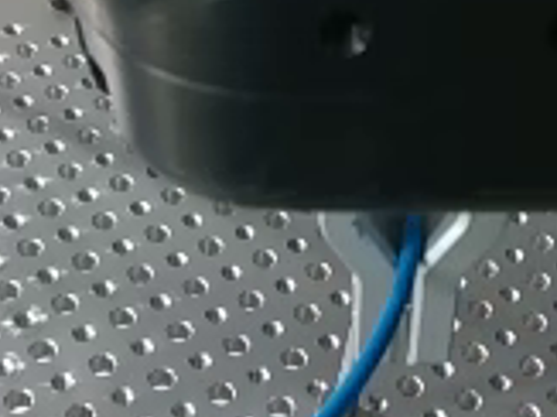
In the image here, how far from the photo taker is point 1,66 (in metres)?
0.43

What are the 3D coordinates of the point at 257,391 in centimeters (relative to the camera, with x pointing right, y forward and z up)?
(-0.7, 33.6, -6.0)

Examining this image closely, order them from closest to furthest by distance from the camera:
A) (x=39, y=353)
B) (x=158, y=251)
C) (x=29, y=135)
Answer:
(x=39, y=353) → (x=158, y=251) → (x=29, y=135)

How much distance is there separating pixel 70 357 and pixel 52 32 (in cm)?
16.7

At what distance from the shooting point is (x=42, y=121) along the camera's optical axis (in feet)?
1.36

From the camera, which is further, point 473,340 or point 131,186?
point 131,186

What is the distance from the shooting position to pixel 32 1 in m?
0.46

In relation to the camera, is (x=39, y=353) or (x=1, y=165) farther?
(x=1, y=165)

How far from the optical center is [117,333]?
34.7 centimetres

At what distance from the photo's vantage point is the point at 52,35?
0.45 metres

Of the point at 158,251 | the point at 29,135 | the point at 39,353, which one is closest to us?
the point at 39,353

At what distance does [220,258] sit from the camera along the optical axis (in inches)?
14.69

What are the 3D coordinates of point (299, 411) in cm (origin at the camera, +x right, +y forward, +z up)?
(0.7, 33.1, -6.6)

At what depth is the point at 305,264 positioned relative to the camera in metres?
0.38

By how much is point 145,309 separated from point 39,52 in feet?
0.46

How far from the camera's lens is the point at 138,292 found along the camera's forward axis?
35.9 centimetres

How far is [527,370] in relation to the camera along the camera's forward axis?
1.170 feet

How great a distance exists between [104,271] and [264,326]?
0.196 feet

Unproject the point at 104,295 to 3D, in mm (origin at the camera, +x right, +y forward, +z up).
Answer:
(-60, 359, -30)

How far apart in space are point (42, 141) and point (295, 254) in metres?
0.11

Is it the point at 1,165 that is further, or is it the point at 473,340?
the point at 1,165

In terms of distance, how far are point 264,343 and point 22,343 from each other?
7.9 centimetres

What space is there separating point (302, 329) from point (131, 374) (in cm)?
6.0
